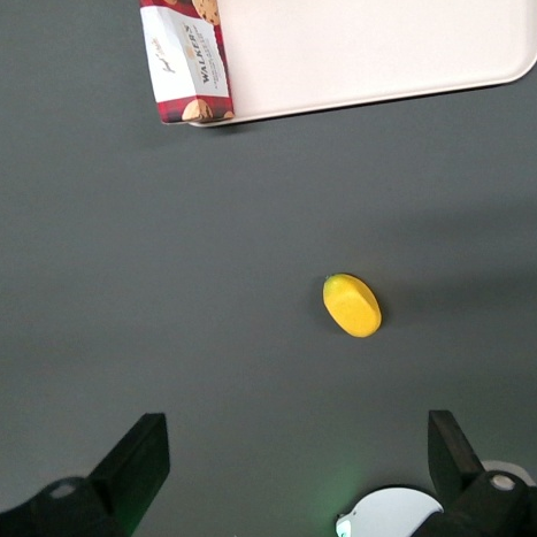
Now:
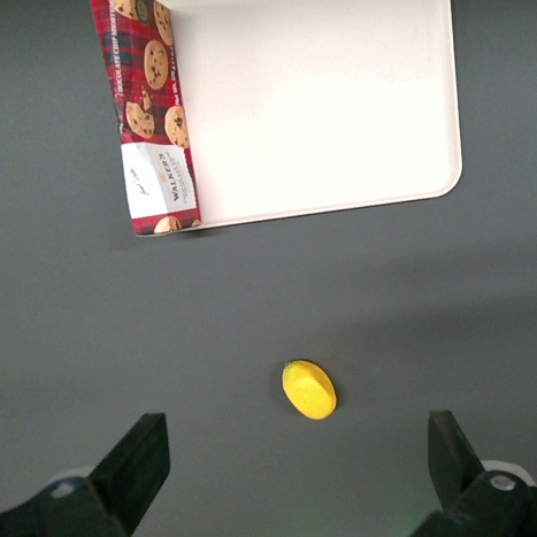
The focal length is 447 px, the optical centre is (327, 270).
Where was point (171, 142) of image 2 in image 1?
[199, 15]
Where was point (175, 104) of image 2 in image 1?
out of view
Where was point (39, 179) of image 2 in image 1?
[52, 66]
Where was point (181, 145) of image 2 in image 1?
[210, 20]
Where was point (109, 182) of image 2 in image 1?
[130, 68]
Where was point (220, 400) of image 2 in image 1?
[257, 315]
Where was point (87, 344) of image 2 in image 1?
[116, 254]
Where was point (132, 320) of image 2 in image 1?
[162, 228]
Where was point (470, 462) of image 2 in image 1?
on the gripper
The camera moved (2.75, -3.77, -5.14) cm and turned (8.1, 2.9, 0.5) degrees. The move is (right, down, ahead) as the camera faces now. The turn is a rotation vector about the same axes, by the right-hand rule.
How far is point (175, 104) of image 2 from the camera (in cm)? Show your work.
In image 1: out of view, so can't triangulate
Estimated depth ~ 49.3 cm
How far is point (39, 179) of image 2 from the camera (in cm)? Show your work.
In image 1: (52, 66)
Lens distortion: small
Without the rotation = (52, 66) rotated by (-8.1, -2.9, -0.5) degrees = (34, 135)
Disparity in y = 135 - 179 = -44 px
Pixels from centre = 135 - 270 = -135 px
Depth = (focal length * move down - pixels from centre * move ahead) / disparity = (447 * (-3.77) - (-135) * (-5.14)) / (-44) = (-1685.19 - 693.9) / (-44) = -2379.09 / (-44) = 54.1 cm
